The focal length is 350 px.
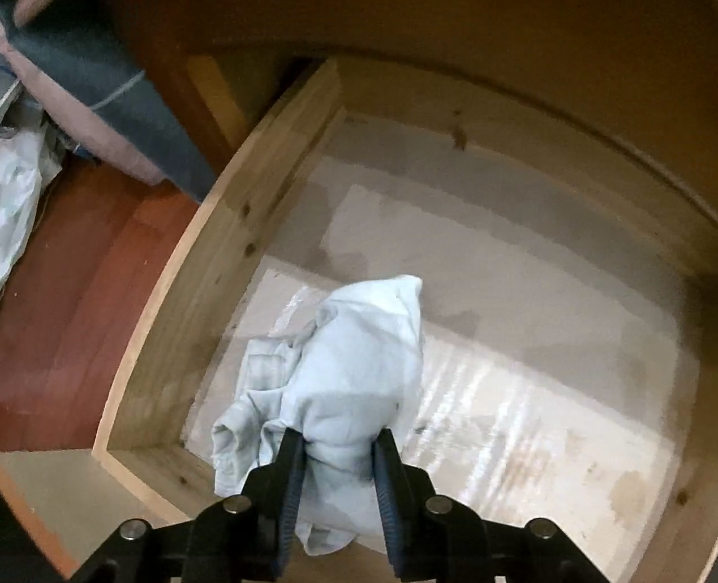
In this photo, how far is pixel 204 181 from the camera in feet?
0.737

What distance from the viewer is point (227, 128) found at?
6.61 inches

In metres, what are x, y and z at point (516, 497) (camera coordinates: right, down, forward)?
(0.081, 0.098, 0.138)

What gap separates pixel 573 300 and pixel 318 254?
14.3 centimetres

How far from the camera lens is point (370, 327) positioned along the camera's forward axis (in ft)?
0.417

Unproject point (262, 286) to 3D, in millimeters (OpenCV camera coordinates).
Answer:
(-52, -3, 184)

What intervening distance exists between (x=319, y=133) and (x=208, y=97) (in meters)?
0.079

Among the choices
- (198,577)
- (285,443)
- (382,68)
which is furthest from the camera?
(382,68)

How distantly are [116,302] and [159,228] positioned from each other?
146mm

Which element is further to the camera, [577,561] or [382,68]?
[382,68]

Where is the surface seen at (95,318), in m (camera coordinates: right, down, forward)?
(-0.452, 0.028, 0.476)

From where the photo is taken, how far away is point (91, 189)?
0.592 m

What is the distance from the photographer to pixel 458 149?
0.200 metres

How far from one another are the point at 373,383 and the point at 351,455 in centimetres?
2.6

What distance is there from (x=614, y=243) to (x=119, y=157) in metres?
0.658

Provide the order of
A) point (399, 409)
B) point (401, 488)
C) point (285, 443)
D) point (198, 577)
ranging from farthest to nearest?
point (399, 409) → point (285, 443) → point (401, 488) → point (198, 577)

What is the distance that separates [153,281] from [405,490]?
53.7 centimetres

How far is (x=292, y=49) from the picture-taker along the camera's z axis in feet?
0.543

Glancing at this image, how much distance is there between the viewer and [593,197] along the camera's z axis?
0.187 meters

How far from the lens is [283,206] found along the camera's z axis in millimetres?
198

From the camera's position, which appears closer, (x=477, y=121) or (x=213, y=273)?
(x=213, y=273)

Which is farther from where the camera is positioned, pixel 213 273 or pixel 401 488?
pixel 213 273

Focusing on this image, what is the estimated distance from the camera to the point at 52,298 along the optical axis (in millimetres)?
503
